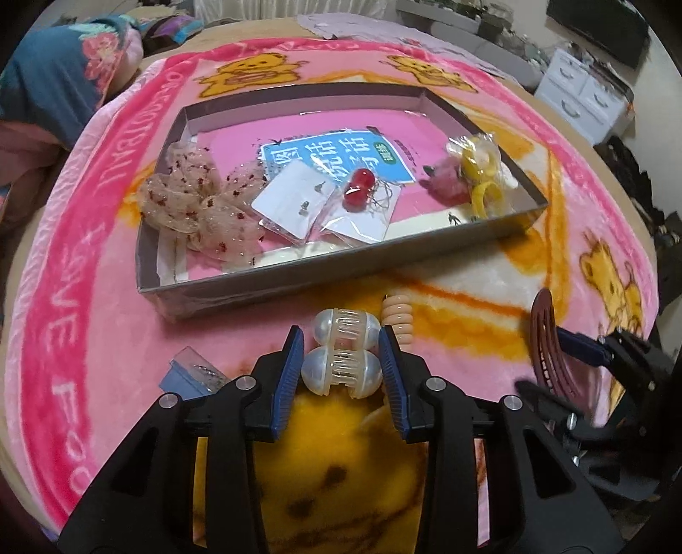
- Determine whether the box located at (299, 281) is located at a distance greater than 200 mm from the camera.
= no
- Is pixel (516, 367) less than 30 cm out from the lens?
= yes
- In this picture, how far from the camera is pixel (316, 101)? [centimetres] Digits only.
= 25.6
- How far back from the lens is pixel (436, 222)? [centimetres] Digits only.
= 18.9
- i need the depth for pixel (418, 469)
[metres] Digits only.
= 0.102
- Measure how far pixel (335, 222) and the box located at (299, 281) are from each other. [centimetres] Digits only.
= 5.2
